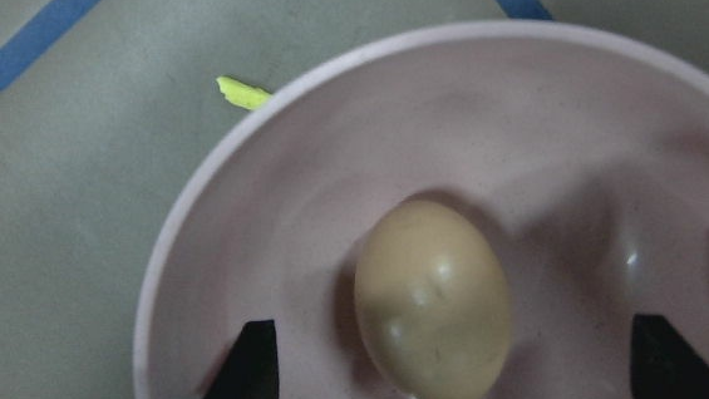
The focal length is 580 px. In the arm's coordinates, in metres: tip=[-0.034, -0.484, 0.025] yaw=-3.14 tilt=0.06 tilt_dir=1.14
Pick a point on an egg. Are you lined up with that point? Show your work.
Egg: pixel (433, 318)
Spot straight below the gripper: (449, 333)
Error right in the image ≈ -0.004 m
Error up in the image ≈ 0.009 m
Image right, in the arm's axes = (cos(yaw), sin(yaw)) = (cos(-3.14), sin(-3.14)) = (-1.000, -0.002)
Image up, in the arm's axes = (-sin(yaw), cos(yaw)) = (0.002, -1.000)
Move = error right × image right + error up × image up = -0.004 × (-1.000, -0.002) + 0.009 × (0.002, -1.000) = (0.004, -0.009) m
Goal = tip + move = (-0.034, -0.484) + (0.004, -0.009) = (-0.030, -0.493) m
Distance to move = √(0.004² + (-0.009)²) = 0.010 m
Lined up (within 0.02 m)? 0.010 < 0.02, so yes
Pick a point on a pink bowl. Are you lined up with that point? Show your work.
Pink bowl: pixel (565, 162)
Spot straight below the gripper: (449, 333)
Error right in the image ≈ 0.035 m
Error up in the image ≈ 0.044 m
Image right, in the arm's axes = (cos(yaw), sin(yaw)) = (cos(-3.14), sin(-3.14)) = (-1.000, -0.002)
Image up, in the arm's axes = (-sin(yaw), cos(yaw)) = (0.002, -1.000)
Move = error right × image right + error up × image up = 0.035 × (-1.000, -0.002) + 0.044 × (0.002, -1.000) = (-0.035, -0.044) m
Goal = tip + move = (-0.034, -0.484) + (-0.035, -0.044) = (-0.069, -0.528) m
Distance to move = √((-0.035)² + (-0.044)²) = 0.056 m
Lined up (within 0.02 m)? 0.056 ≥ 0.02, so no
